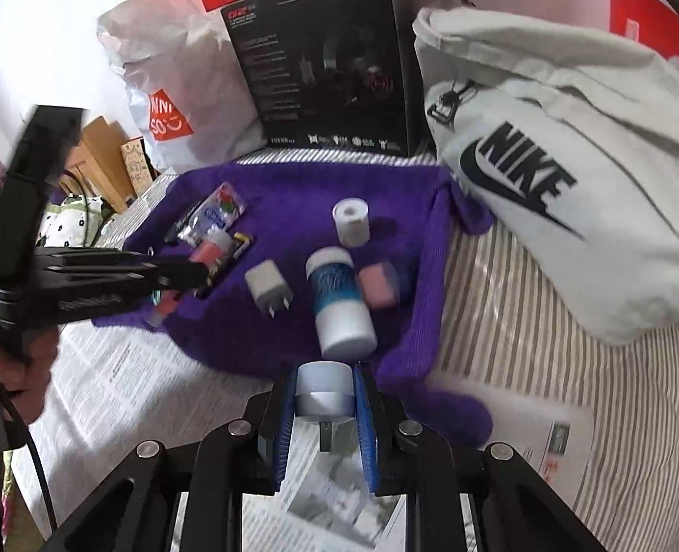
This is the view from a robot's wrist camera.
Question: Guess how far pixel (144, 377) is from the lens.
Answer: around 22 cm

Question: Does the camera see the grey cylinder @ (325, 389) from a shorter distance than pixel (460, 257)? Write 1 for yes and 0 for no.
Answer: 1

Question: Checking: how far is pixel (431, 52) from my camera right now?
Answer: around 21 cm

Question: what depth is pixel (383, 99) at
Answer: around 29 cm

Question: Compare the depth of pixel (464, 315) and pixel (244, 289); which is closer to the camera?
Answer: pixel (464, 315)

